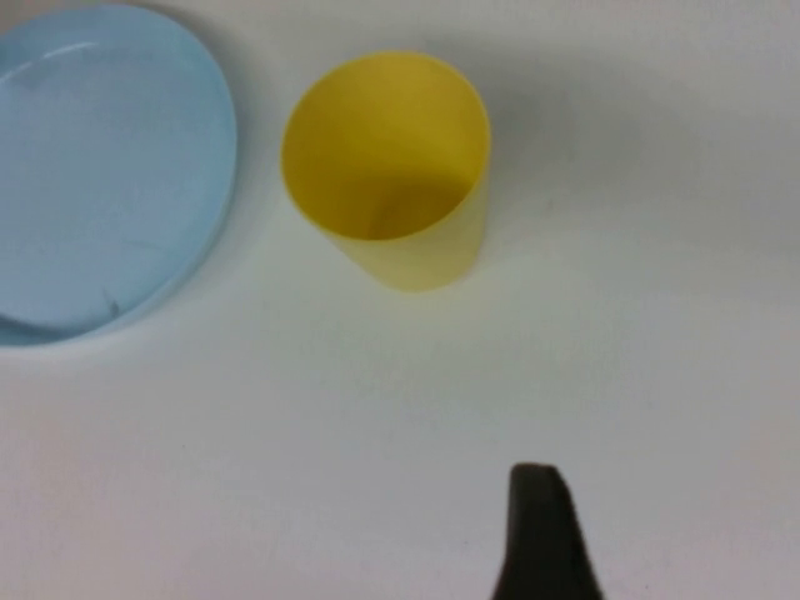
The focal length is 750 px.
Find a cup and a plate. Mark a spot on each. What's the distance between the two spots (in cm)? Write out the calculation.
Cup: pixel (386, 163), depth ≈ 33.5 cm
Plate: pixel (99, 163), depth ≈ 39.5 cm
Gap in the image plane ≈ 15.0 cm
Depth gap = 39.5 − 33.5 = 6.0 cm
Distance = √(gap in the image plane² + depth gap²) = √(15.0² + 6.0²) = 16.2 cm
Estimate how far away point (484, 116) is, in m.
0.274
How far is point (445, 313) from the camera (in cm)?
34.1
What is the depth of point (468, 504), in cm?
31.6
